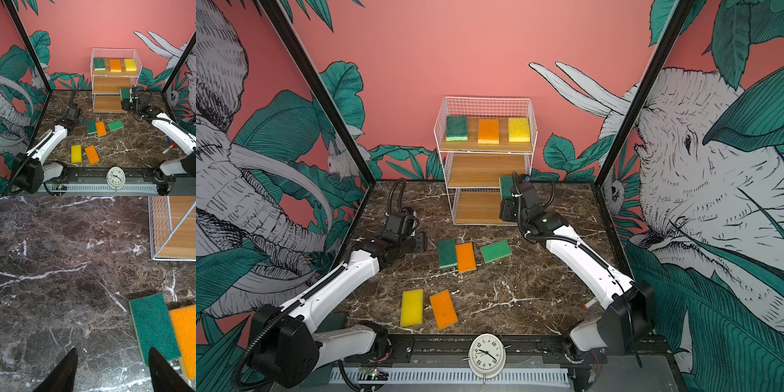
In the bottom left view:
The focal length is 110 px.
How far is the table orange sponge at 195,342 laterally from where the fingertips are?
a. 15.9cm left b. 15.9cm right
b

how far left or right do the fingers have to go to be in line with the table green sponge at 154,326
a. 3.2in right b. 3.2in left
a

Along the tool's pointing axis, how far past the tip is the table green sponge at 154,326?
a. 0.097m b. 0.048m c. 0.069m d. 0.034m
a

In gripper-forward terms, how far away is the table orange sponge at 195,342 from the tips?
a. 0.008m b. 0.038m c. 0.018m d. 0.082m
d

